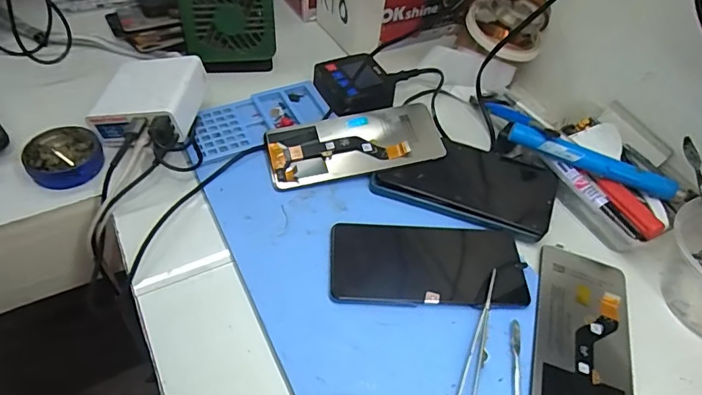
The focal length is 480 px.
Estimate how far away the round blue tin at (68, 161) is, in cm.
43.0
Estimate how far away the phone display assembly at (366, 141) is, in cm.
46.6
